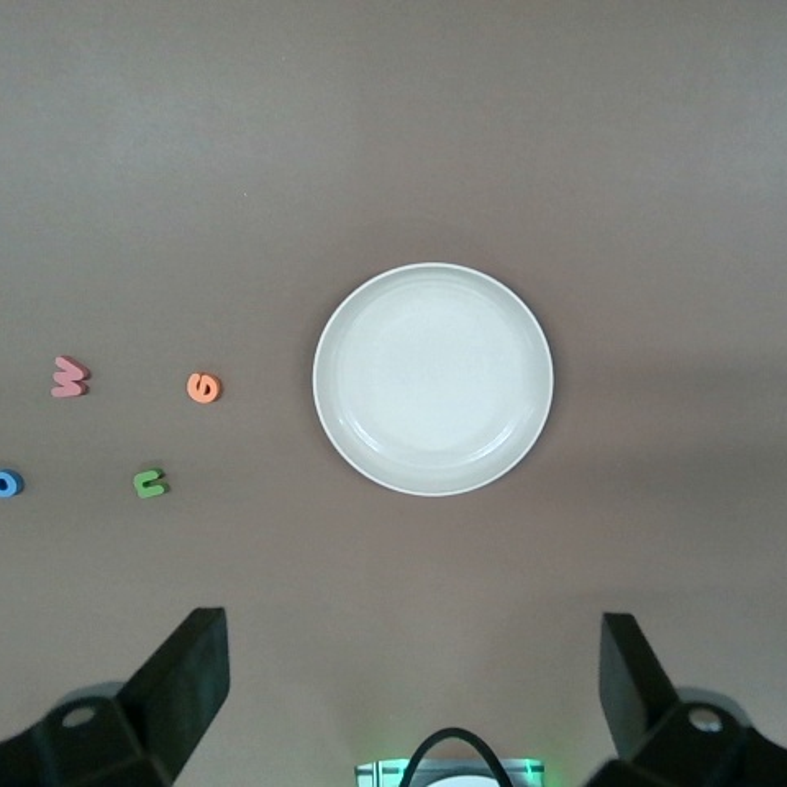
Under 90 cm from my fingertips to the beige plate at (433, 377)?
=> yep
